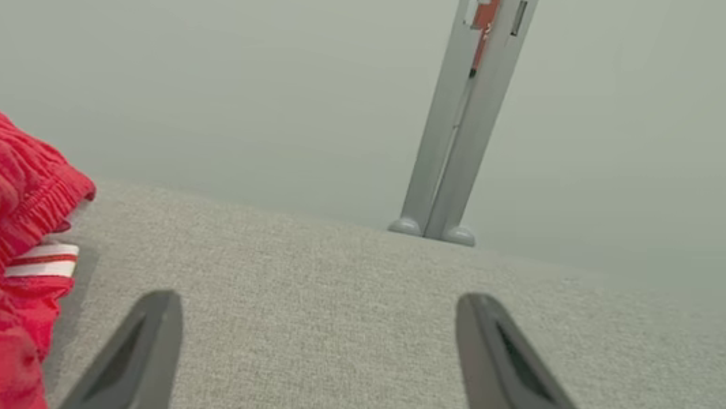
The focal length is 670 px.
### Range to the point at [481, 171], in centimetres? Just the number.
78.8

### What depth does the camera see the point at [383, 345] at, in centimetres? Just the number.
32.8

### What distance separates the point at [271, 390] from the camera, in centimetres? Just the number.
28.0

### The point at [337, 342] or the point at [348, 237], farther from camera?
point at [348, 237]

